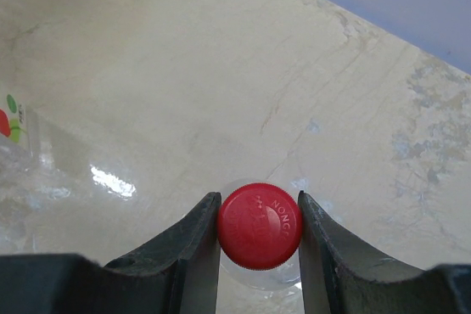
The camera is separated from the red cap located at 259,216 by 12.1 centimeters.
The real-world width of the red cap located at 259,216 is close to 3.1 centimeters.
